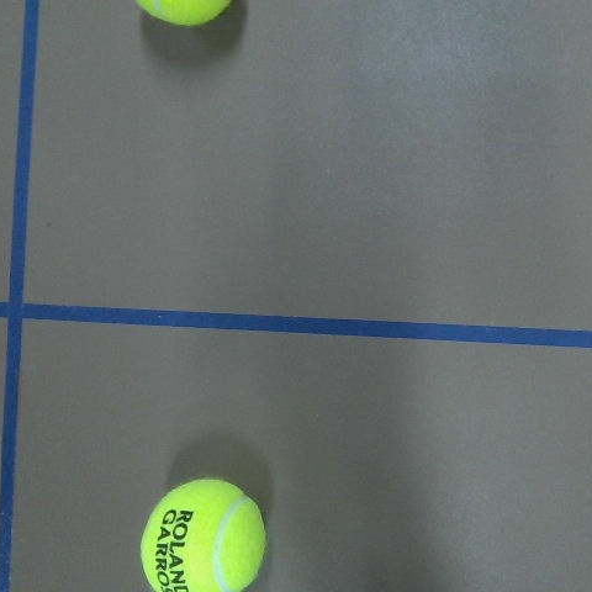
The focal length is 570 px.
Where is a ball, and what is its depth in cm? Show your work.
Position in the image: (204, 535)
Edge pixels: (143, 535), (264, 535)
Size in pixels = 264 - 143 = 121 px
Actual size ≈ 6.6 cm
Distance = focal length * actual size / size in pixels = 570 * 6.6 / 121 = 31.1 cm
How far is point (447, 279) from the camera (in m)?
0.350
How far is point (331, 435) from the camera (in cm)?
35.7
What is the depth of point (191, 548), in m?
0.298
